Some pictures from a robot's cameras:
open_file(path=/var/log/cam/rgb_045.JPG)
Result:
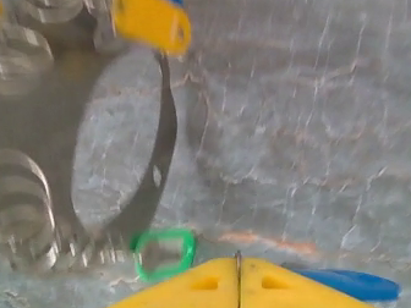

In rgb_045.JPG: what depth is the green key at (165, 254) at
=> 25.4 cm.
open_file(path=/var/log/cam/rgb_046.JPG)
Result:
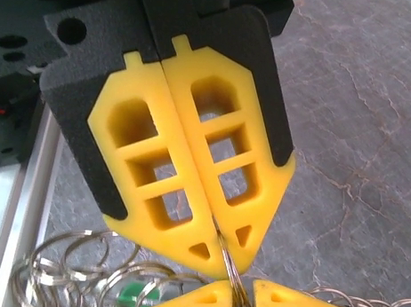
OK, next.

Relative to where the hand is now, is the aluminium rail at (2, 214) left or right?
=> Left.
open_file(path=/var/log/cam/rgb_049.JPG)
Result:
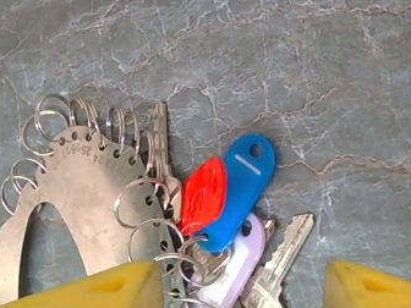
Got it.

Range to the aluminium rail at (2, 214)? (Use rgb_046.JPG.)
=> 29.5 cm.
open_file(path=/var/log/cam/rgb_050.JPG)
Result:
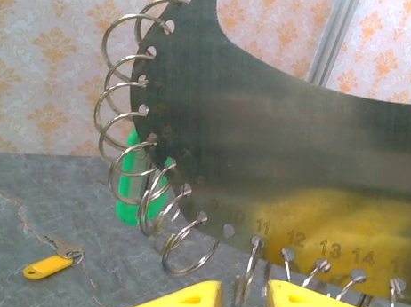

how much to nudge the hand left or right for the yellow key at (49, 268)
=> 19.6 cm to the left.
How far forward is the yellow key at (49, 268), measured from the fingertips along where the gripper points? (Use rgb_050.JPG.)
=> 19.6 cm.
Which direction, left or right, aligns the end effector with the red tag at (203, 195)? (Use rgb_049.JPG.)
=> Left.
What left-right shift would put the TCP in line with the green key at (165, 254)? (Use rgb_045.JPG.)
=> 4.1 cm to the left.
